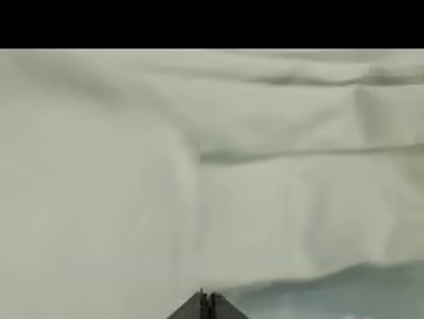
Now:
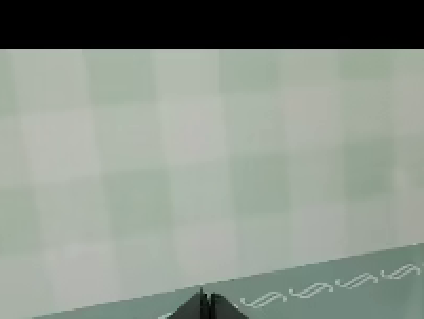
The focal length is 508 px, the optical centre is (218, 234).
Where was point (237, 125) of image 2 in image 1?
out of view
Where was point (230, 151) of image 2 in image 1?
out of view
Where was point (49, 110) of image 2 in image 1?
out of view
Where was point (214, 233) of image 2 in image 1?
out of view
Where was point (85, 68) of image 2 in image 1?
out of view
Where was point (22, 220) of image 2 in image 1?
out of view
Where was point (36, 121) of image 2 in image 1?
out of view
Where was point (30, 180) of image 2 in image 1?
out of view
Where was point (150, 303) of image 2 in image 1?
out of view
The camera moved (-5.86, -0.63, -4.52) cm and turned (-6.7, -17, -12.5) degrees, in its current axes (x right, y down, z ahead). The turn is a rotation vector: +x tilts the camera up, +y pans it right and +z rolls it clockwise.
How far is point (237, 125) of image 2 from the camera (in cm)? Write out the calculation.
Match in image 1: out of view, so can't triangulate
Estimated depth: about 31.7 cm
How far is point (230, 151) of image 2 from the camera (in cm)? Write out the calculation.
Match in image 1: out of view, so can't triangulate
Estimated depth: about 31.8 cm
